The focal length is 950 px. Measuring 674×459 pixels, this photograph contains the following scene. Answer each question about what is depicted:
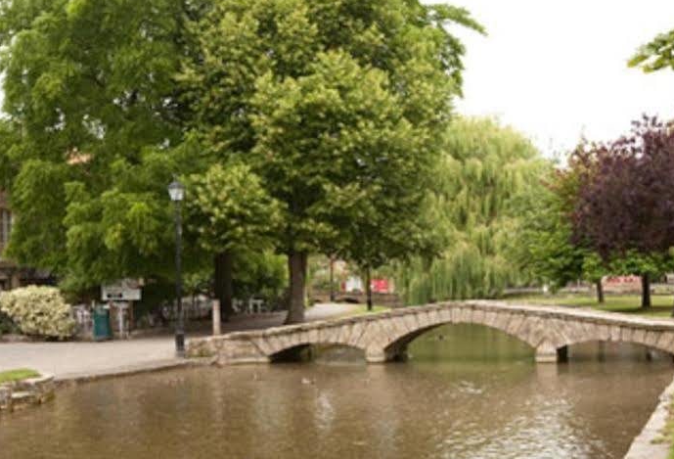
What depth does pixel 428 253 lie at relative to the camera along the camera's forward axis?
3526cm

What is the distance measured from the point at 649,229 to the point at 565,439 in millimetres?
16944

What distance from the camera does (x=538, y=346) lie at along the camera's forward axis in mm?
27050

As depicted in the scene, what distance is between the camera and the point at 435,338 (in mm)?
38688

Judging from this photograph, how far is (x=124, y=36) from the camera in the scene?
33.8m

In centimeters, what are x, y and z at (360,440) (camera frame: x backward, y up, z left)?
(-1588, -354, -39)

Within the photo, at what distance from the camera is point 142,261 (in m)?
34.1

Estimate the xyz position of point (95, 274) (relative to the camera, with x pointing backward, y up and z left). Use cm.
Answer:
(-3336, -158, 848)

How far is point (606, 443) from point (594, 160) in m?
28.1

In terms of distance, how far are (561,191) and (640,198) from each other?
34.0ft

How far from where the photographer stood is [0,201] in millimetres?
42675

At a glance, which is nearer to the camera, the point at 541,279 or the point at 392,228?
the point at 392,228

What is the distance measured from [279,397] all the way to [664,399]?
957 cm

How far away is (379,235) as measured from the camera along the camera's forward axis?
33.7m

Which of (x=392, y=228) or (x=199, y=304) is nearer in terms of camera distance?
(x=392, y=228)

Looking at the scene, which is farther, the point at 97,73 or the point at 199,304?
the point at 199,304

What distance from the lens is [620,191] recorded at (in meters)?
30.8

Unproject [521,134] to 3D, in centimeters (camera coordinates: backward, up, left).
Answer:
(-4811, 475, -926)

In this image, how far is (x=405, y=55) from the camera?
3403cm

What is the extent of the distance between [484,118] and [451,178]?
16.3ft

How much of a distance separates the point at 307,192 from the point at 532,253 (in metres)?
12.3
